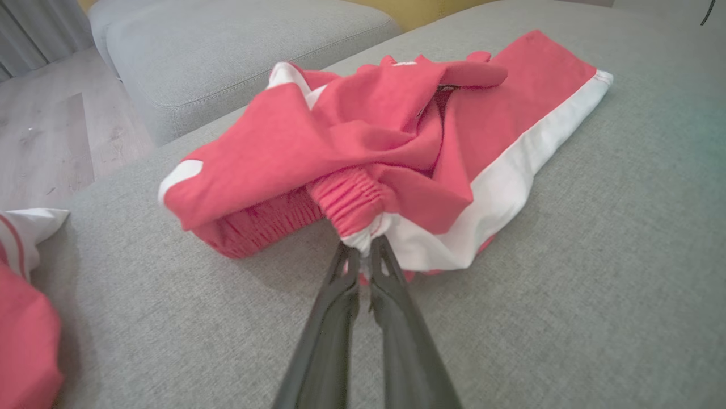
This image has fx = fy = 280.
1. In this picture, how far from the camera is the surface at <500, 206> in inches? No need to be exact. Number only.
6
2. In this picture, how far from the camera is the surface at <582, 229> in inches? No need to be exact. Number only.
6
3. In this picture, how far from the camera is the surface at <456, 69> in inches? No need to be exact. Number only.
6
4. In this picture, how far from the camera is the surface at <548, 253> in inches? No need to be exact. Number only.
6
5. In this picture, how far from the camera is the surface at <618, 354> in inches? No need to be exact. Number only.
5
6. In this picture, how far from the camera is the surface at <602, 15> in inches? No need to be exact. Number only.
15
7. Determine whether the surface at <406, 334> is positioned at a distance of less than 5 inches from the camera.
Yes.
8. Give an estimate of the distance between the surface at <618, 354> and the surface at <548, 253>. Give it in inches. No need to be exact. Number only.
2
